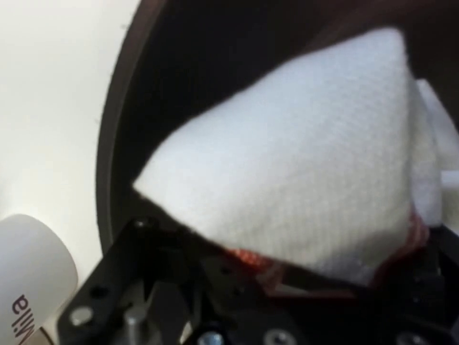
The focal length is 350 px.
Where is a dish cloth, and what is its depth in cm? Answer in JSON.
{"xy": [290, 174], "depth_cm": 10.8}
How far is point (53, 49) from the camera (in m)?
0.195
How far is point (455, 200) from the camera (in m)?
0.130
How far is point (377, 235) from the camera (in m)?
0.108
